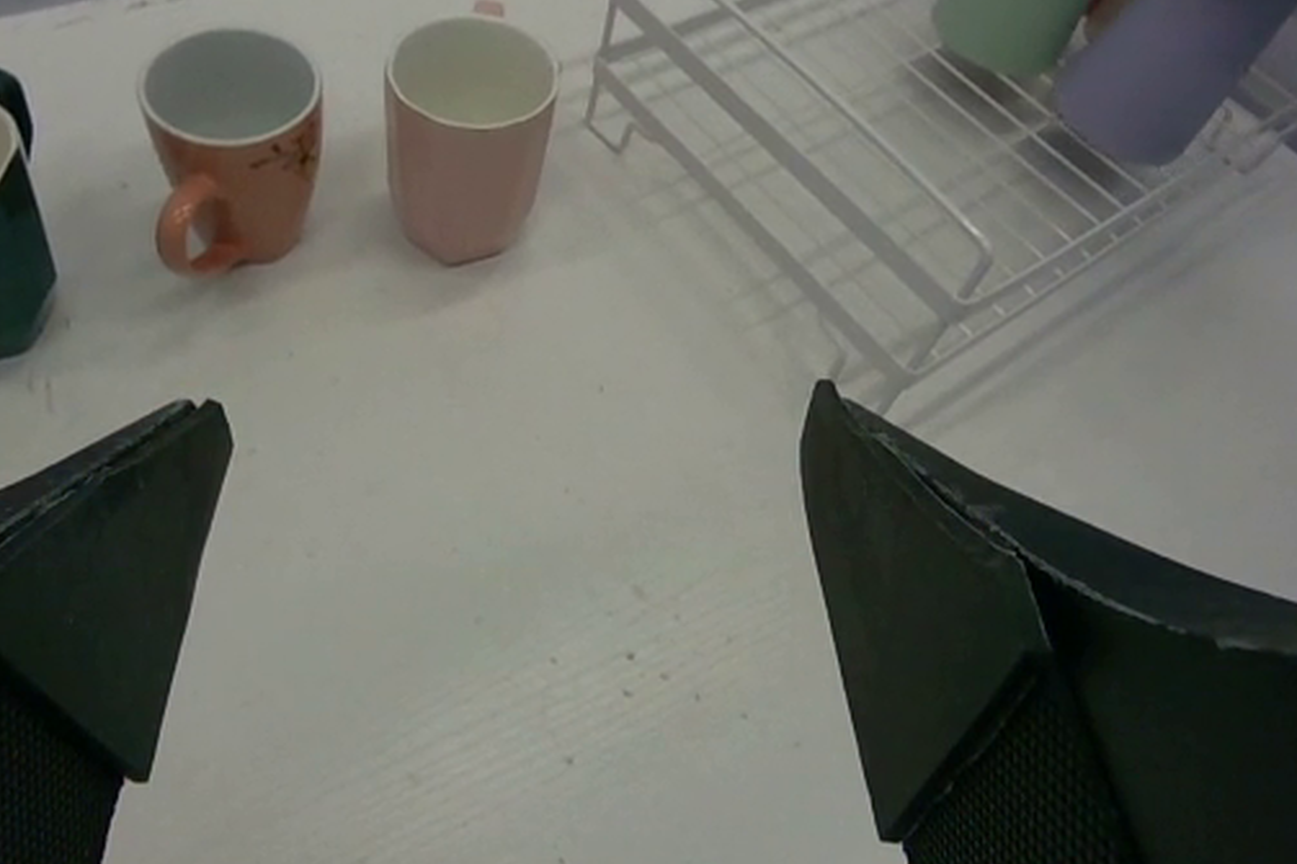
<question>A point one quarter of the way from the beige cup located at (470,78) toward the mint green cup located at (1009,14) lies on which side of the beige cup located at (470,78), left or right?</question>
<answer>right</answer>
<question>In a swap of the mint green cup located at (1009,14) and the beige cup located at (470,78), is the beige cup located at (470,78)'s trip across the image toward the left or right?</question>
<answer>right</answer>
